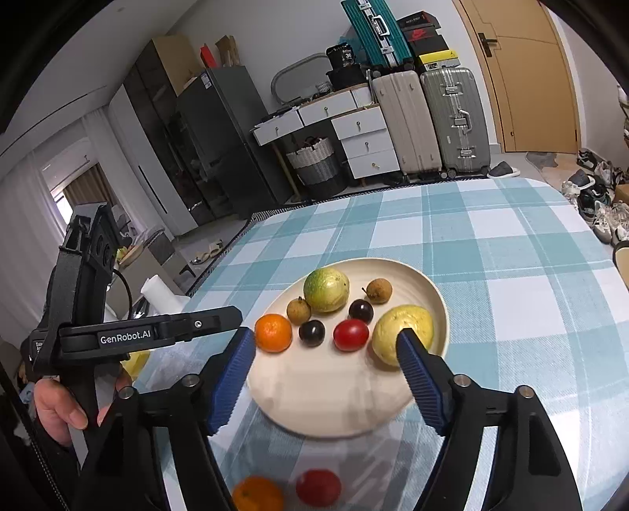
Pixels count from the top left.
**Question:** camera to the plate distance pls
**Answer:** Around 18.3 cm

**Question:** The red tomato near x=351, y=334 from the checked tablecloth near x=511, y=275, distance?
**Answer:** Around 19.0 cm

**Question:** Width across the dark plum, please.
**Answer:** Around 2.7 cm

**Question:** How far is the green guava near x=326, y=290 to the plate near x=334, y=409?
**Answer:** Around 11.8 cm

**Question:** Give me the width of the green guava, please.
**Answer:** Around 5.0 cm

